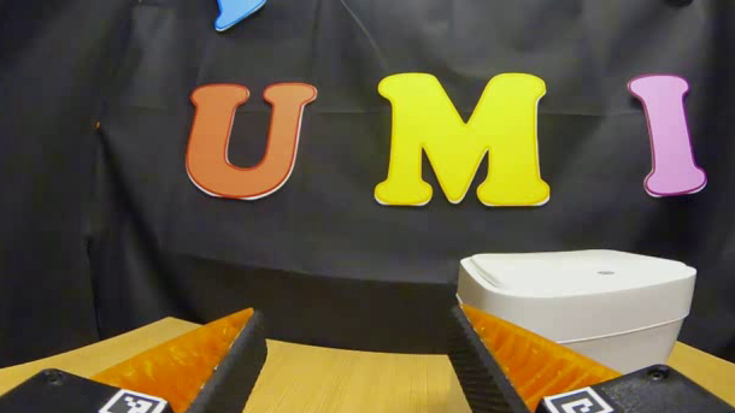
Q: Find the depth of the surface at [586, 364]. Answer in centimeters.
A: 9.8 cm.
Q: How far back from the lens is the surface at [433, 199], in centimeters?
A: 68.6 cm.
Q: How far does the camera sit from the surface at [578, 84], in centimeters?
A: 63.3 cm.
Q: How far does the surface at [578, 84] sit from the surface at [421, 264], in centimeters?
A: 49.3 cm.
